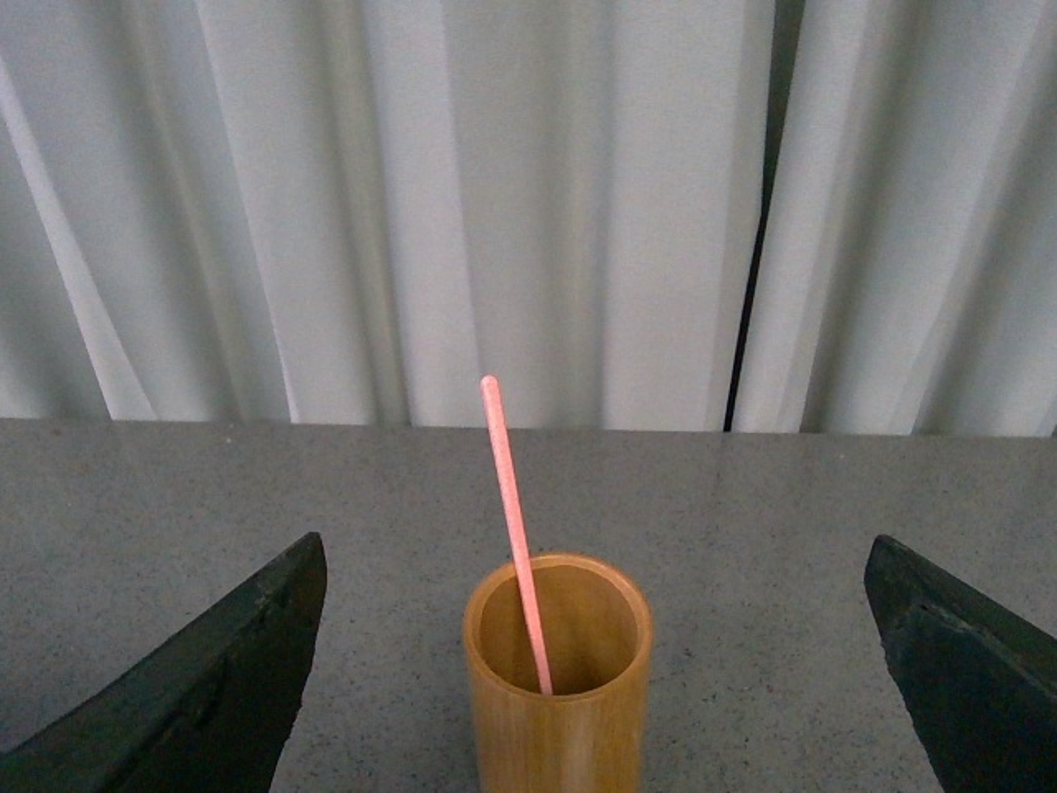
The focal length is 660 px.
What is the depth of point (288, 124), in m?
0.514
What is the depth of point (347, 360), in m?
0.642
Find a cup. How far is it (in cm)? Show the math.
Pixel: (573, 739)
Edges: (469, 673), (648, 673)
Apparent size = 648 − 469 = 179 px
Physical size ≈ 7.2 cm
Distance = focal length × physical size ÷ apparent size = 660 × 7.2 ÷ 179 = 26.5 cm
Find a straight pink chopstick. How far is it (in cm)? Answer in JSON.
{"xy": [489, 387], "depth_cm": 30.1}
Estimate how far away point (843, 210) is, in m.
0.557
